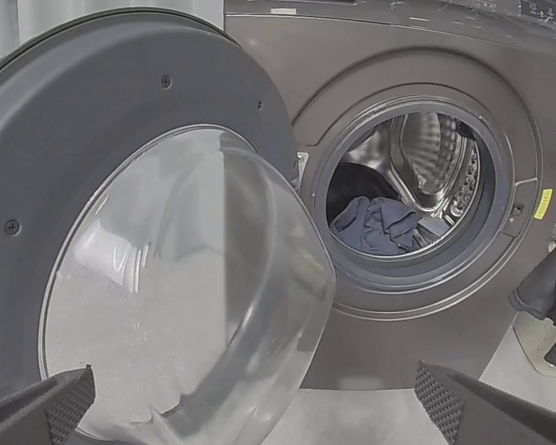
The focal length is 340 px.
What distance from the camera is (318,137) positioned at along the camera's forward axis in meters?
0.478

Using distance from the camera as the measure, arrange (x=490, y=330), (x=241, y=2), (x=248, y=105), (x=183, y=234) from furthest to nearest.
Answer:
(x=490, y=330)
(x=241, y=2)
(x=248, y=105)
(x=183, y=234)

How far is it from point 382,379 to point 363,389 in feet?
0.169

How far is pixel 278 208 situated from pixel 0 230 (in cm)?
22.2

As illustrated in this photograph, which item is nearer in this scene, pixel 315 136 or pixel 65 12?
pixel 315 136

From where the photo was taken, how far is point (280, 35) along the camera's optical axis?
404 mm

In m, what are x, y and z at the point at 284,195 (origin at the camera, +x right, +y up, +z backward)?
(0.006, 0.025, -0.319)

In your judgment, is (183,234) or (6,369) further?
(183,234)

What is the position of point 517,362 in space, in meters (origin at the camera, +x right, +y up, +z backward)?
(0.648, -0.382, -0.798)

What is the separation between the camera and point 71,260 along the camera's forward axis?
0.176 m

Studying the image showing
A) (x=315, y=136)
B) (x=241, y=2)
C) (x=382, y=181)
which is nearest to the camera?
(x=241, y=2)

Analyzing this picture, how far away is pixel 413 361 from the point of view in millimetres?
687

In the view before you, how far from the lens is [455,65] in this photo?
0.426 metres

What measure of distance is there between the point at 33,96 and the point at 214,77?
14.3 cm

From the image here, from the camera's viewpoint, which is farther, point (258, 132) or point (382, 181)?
point (382, 181)

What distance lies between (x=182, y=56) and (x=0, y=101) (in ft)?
0.396

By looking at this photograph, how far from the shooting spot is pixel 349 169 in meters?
0.794

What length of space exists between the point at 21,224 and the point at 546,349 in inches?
41.42

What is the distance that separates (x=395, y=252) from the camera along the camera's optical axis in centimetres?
74.0

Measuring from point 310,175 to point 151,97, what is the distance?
12.91 inches

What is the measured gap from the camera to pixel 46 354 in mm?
176

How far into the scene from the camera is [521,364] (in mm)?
794

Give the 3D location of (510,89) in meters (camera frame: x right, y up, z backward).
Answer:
(0.348, 0.190, -0.435)
